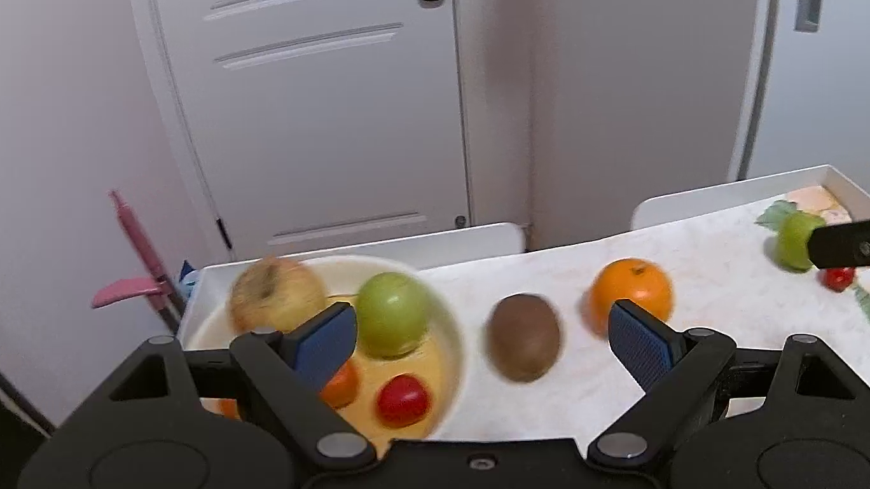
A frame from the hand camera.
### If the length of the brown fruit at column 522, row 332 is found by multiplying the length of the red fruit at column 402, row 401 by some factor, would a factor bigger than 1 be wrong?
no

### Sweeping a ruler's edge bottom-to-top across the picture, which object does it meet first, the green apple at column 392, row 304 or the red fruit at column 402, row 401?
the red fruit

### If a scanner read this picture from top to bottom, which of the red fruit at column 402, row 401 or the orange at column 639, row 281 would get scanned first?
the orange

### Putting the green apple and the orange at column 639, row 281 in a lunchbox without changing their sideways order in the image, on which side does the green apple end up: left or right?
left

### To drag the orange at column 639, row 281 away from the red fruit at column 402, row 401, should I pull it rightward in the picture?
yes

